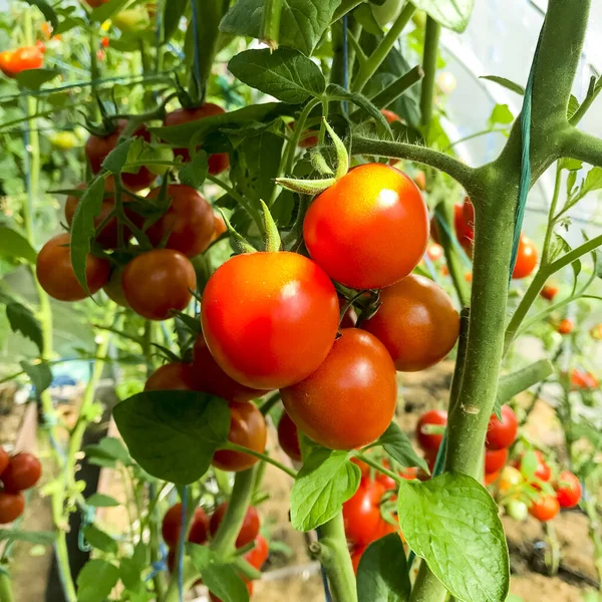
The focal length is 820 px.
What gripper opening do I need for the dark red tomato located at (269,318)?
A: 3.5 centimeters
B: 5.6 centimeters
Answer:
B
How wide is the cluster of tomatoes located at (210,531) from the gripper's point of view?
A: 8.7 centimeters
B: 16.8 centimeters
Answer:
A
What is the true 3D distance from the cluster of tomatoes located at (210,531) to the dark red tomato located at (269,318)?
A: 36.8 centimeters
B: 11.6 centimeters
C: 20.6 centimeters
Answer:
A
